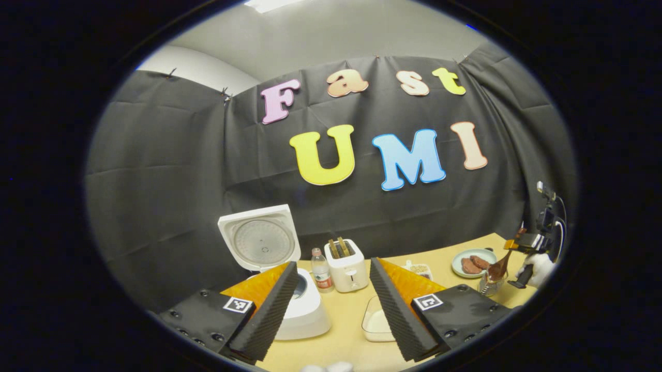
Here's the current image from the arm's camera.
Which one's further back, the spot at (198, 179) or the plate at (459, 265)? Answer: spot at (198, 179)
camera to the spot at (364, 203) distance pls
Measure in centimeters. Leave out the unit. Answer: 83.8
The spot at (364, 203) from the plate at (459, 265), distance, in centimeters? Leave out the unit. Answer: 59.1
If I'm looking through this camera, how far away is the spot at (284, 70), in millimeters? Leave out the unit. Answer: 2013
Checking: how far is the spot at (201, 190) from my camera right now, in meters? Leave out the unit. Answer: 0.768
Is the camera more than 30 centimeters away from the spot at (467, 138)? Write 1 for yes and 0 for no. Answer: 1
